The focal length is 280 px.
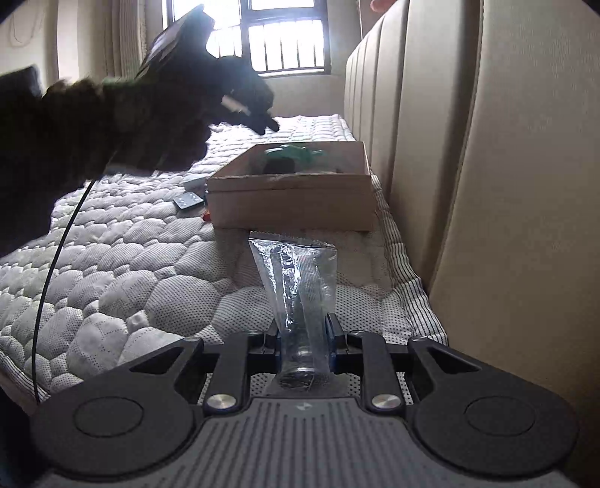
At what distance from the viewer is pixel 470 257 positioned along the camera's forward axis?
0.161m

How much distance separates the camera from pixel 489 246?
0.455ft

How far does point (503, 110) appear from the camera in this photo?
10.8 centimetres

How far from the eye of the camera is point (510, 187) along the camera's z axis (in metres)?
0.114

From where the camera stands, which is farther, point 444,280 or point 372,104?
point 372,104

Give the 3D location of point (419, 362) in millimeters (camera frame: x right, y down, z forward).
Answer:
(34, 32, 73)

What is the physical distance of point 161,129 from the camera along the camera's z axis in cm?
20.5

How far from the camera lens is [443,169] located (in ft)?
0.628

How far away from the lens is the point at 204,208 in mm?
428

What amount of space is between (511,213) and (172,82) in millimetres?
278

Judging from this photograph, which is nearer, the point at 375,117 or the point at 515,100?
the point at 515,100

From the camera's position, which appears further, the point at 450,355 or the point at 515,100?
the point at 515,100

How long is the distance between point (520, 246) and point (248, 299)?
0.212 meters

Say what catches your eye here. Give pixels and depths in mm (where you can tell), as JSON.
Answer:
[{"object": "wrapped tube", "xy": [300, 296]}, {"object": "padded headboard", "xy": [443, 149], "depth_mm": 188}, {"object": "window", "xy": [284, 38]}, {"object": "flat card", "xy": [189, 200], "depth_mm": 451}, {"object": "mattress", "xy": [124, 262], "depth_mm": 308}]

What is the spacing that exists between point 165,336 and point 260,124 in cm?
26.0

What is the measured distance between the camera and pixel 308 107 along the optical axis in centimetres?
210.6

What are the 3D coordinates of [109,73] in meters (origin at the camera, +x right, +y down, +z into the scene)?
(-1.838, -1.685, 1.743)

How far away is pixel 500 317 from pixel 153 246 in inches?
15.00
